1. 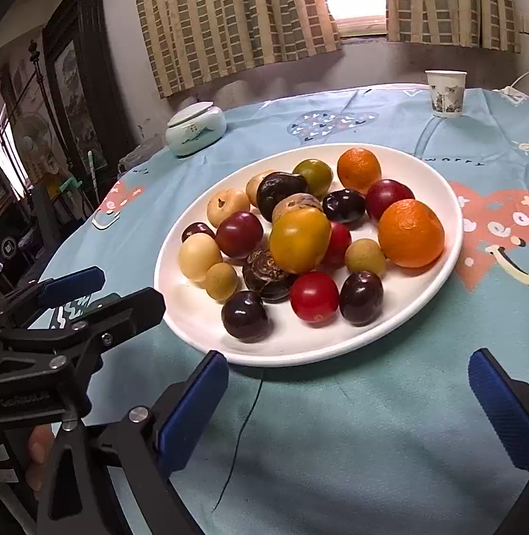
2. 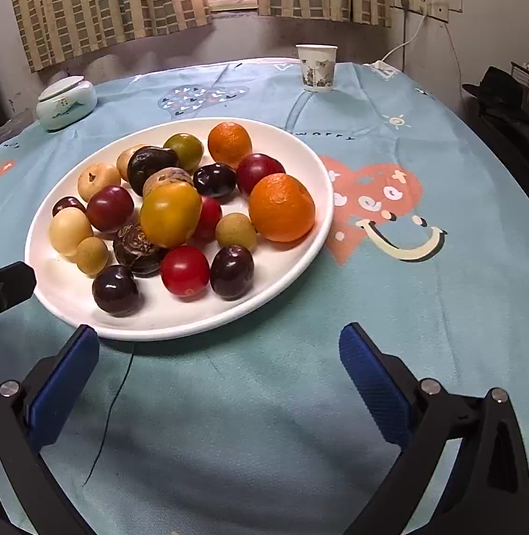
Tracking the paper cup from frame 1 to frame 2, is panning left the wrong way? No
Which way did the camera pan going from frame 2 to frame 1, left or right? Left
